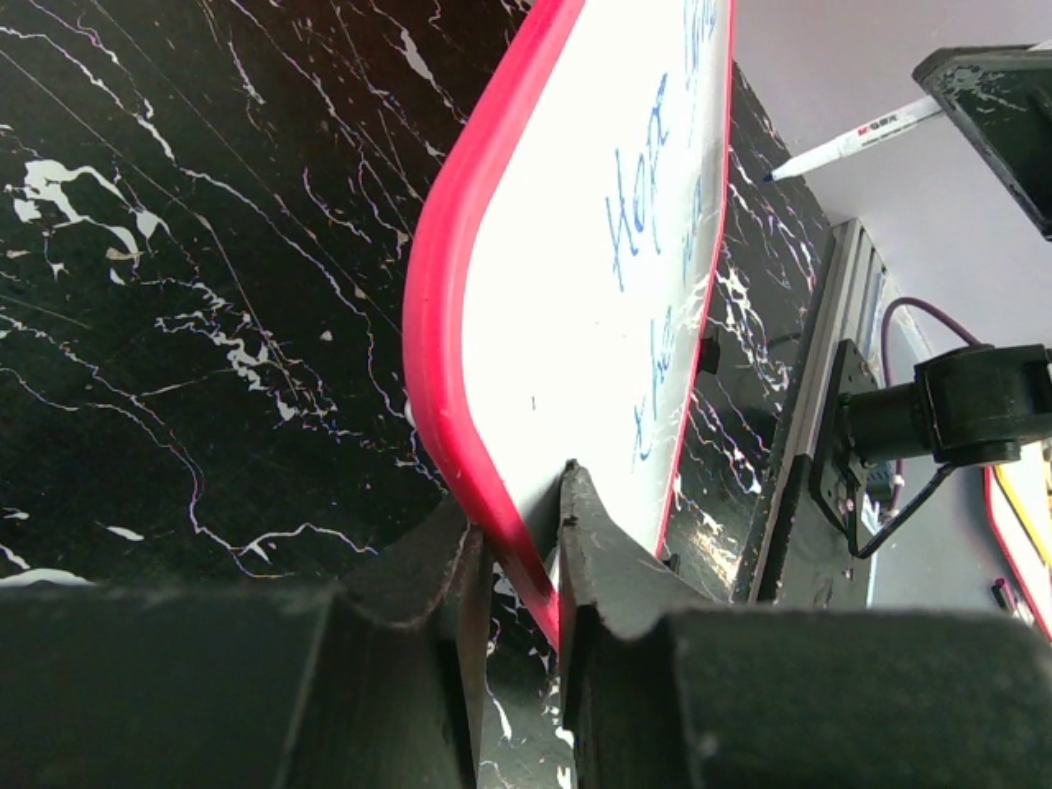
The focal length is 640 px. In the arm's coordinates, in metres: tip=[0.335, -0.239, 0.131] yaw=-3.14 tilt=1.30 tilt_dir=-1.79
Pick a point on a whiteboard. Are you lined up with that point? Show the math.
Whiteboard: at (571, 229)
Where the gripper would land, going straight down: (310, 538)
Offset right in the picture: about -0.019 m, ignoring height (the point only appears right of the landing spot because of the viewpoint)
Offset up in the picture: about 0.041 m
Picture right, in the arm's axes = (cos(yaw), sin(yaw)) = (cos(-3.14), sin(-3.14)) = (-1.000, -0.002)
Picture up, in the arm's axes = (-sin(yaw), cos(yaw)) = (0.002, -1.000)
Move = offset right * picture right + offset up * picture up = -0.019 * (-1.000, -0.002) + 0.041 * (0.002, -1.000) = (0.019, -0.041) m
New position = tip + move = (0.335, -0.239) + (0.019, -0.041) = (0.354, -0.280) m
Length of the move = sqrt(0.019^2 + (-0.041)^2) = 0.045 m
Lined up (within 0.02 m)? 0.045 >= 0.02, so no
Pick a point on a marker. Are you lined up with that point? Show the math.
Marker: at (893, 124)
Where the gripper would land, going straight down: (310, 538)
Offset right in the picture: about 0.158 m
Offset up in the picture: about 0.171 m
Picture right, in the arm's axes = (cos(yaw), sin(yaw)) = (cos(-3.14), sin(-3.14)) = (-1.000, -0.002)
Picture up, in the arm's axes = (-sin(yaw), cos(yaw)) = (0.002, -1.000)
Move = offset right * picture right + offset up * picture up = 0.158 * (-1.000, -0.002) + 0.171 * (0.002, -1.000) = (-0.158, -0.171) m
New position = tip + move = (0.335, -0.239) + (-0.158, -0.171) = (0.177, -0.410) m
Length of the move = sqrt((-0.158)^2 + (-0.171)^2) = 0.233 m
Lined up (within 0.02 m)? 0.233 >= 0.02, so no
